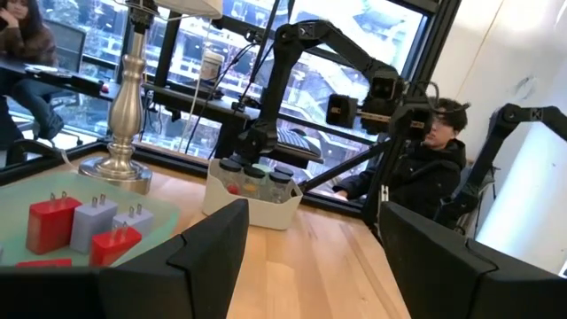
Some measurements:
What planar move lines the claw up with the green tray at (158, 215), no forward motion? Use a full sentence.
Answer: Getting the TCP in line with the green tray at (158, 215) takes 19.3 centimeters to the left and 15.5 centimeters down.
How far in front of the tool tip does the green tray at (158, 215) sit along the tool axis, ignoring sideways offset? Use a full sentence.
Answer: In the pointing direction, the distance still to close between the jaws and the green tray at (158, 215) is 26.0 centimeters.
